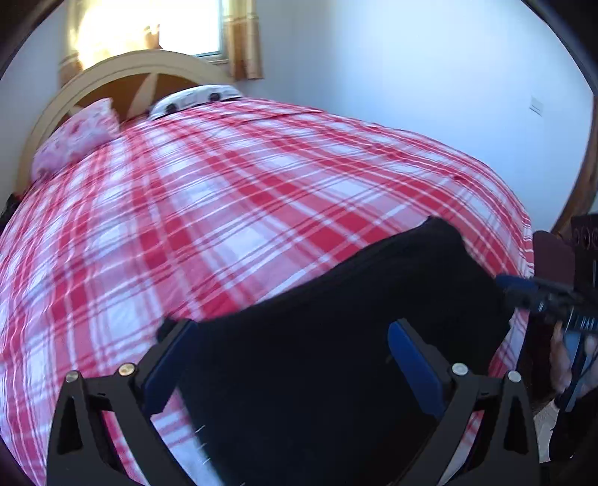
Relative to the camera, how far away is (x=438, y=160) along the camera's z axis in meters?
0.44

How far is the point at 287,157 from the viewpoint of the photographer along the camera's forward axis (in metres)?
0.43

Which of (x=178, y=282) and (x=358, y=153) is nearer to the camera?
(x=178, y=282)

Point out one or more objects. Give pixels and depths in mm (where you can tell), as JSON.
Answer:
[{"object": "red-and-white plaid cover", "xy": [232, 194], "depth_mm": 331}, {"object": "pink floral pillow", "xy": [75, 142]}, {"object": "rounded headboard", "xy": [123, 71]}, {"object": "white patterned pillow", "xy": [194, 97], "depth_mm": 1014}]

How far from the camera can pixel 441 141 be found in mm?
1146

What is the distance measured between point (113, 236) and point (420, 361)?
1.246 ft

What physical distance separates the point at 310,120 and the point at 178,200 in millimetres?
591

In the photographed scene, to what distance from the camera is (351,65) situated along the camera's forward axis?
4.184 feet

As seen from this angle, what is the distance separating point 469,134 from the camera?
970 mm

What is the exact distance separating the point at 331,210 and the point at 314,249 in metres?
0.07

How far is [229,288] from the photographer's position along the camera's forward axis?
21.1 centimetres

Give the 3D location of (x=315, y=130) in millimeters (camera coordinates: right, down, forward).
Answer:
(65, -367, 599)

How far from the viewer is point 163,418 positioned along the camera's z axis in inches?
4.97

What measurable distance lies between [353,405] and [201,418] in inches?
4.31

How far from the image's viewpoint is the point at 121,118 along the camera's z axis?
1000mm

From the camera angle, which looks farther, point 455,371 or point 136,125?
point 136,125

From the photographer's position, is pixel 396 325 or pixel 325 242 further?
pixel 325 242

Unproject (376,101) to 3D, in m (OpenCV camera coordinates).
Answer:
(0.624, -1.145, 1.335)
